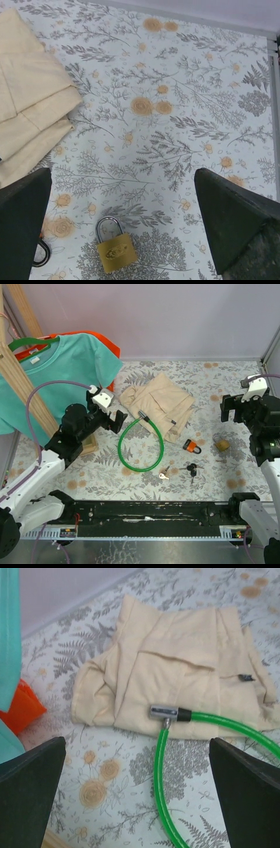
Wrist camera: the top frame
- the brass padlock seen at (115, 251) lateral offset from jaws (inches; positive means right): -0.5
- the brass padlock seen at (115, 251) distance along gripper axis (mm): 25
